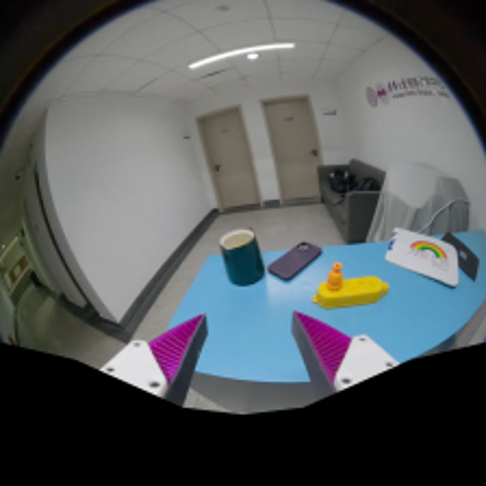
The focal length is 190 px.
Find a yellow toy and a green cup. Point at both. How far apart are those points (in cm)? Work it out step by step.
Yellow toy: at (354, 287), depth ~ 34.0 cm
Green cup: at (239, 254), depth ~ 43.6 cm
Gap in the image plane ~ 25.0 cm
Depth gap = 43.6 - 34.0 = 9.6 cm
Distance = sqrt(gap in the image plane**2 + depth gap**2) = sqrt(25.0**2 + 9.6**2) = 26.8 cm
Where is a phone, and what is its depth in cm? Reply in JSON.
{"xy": [296, 261], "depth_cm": 50.1}
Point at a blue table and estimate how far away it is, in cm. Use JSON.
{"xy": [261, 304], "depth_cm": 40.8}
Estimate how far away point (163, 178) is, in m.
2.406
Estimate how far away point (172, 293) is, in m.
1.905
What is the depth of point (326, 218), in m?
2.645
